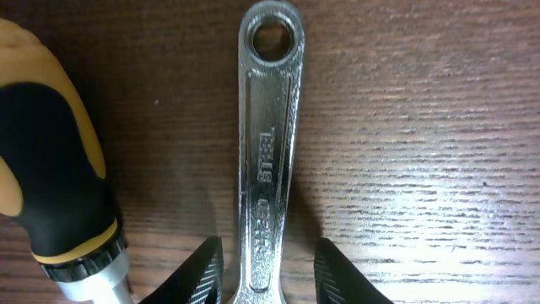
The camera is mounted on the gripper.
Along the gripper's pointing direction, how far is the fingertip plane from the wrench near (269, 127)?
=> 7mm
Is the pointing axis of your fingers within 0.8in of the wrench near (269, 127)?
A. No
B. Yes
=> A. No
